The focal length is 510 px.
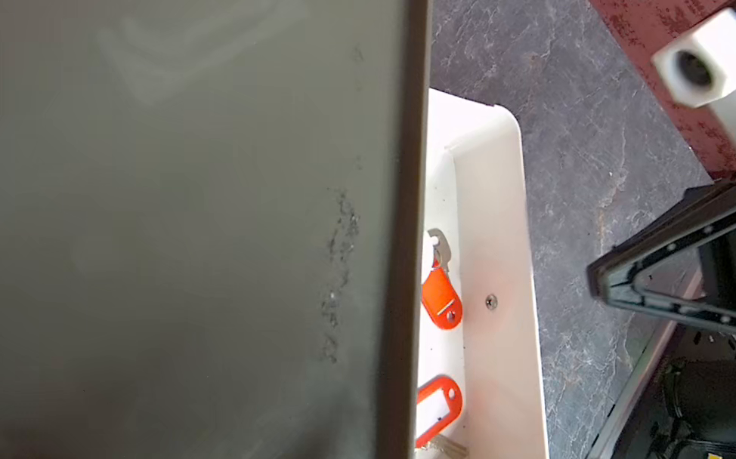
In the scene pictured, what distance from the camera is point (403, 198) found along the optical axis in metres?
0.147

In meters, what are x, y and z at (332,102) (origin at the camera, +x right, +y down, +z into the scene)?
(-0.011, -0.035, 0.145)

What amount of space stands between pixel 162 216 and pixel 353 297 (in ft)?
0.169

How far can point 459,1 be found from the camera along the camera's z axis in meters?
0.494

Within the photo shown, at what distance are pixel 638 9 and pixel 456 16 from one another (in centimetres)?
28.7

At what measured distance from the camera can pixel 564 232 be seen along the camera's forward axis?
1.595 ft

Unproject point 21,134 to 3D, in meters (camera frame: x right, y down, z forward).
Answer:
(-0.076, -0.019, 0.104)

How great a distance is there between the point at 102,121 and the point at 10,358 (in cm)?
5.1

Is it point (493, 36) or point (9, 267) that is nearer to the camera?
point (9, 267)

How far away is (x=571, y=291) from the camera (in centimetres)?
47.3

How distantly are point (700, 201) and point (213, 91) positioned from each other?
0.226 meters

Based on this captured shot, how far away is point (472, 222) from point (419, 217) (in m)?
0.251

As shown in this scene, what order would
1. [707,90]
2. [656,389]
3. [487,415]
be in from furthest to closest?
1. [656,389]
2. [487,415]
3. [707,90]

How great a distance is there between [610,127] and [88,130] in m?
0.554

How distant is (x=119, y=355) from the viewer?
0.344 ft

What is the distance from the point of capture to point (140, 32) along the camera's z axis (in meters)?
0.122

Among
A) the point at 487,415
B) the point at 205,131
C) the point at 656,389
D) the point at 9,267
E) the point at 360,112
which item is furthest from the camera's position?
the point at 656,389

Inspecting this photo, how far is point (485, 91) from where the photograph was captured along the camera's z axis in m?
0.482

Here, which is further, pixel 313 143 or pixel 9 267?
pixel 313 143

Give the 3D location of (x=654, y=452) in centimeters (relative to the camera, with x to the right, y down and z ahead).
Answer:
(23.8, 17.4, 46.1)

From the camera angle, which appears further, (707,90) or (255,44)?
(707,90)

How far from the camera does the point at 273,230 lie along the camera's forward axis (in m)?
0.128

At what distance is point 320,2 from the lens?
0.151 metres
